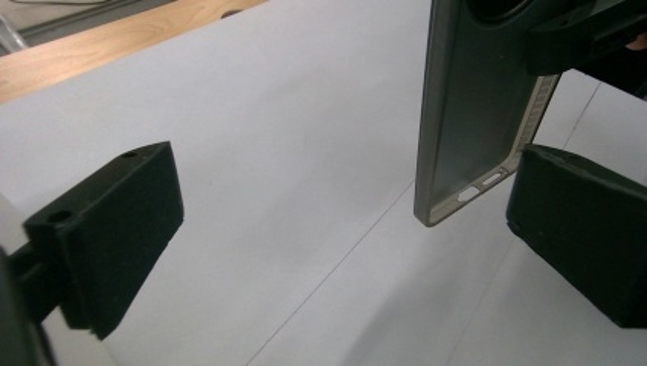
How far back from the lens is the surface at 141,337 (centimeters)? Round it. Don't use digits. Nineteen centimetres.
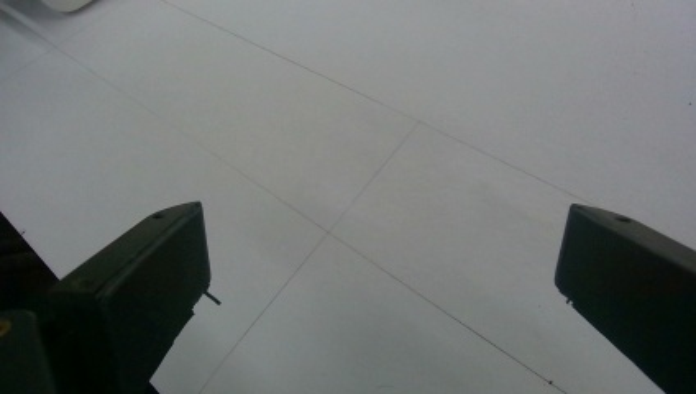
How far back from the lens is the surface at 251,342 (centimeters)? Round it. Don't use digits. Seventeen centimetres.
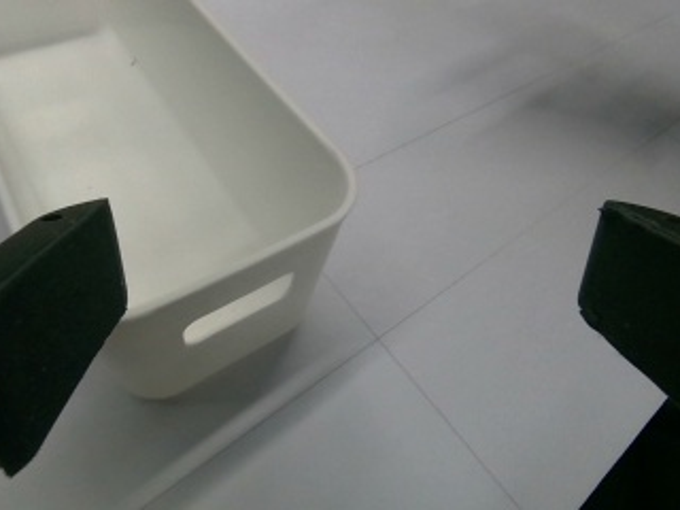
How far back from the lens is the surface at 415,122 (centimeters)? Round it. Don't use digits. Thirty-two centimetres.
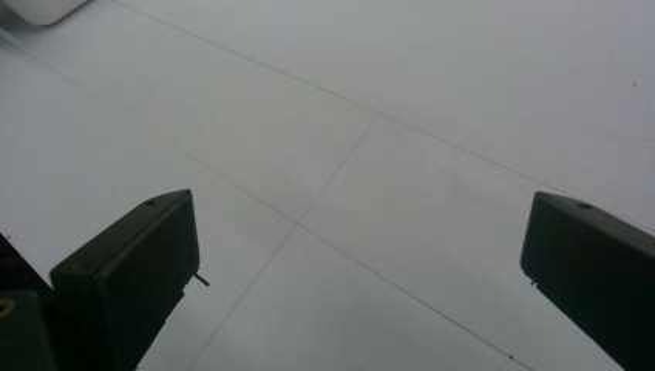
How far back from the lens is the surface at 68,334 (centimeters)? Round it. Don't use digits. Six centimetres.
